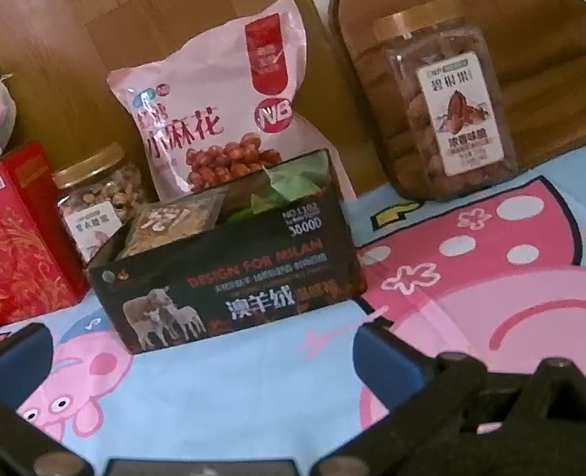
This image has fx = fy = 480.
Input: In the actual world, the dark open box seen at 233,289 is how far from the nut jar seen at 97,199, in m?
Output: approx. 0.230 m
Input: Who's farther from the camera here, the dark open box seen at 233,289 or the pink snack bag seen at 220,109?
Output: the pink snack bag
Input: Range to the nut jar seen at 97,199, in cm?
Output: approx. 48.0 cm
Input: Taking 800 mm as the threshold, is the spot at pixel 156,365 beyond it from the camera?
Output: nope
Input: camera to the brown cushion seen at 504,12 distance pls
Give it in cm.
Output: approx. 47.0 cm
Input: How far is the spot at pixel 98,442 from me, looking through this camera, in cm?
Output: approx. 27.6 cm
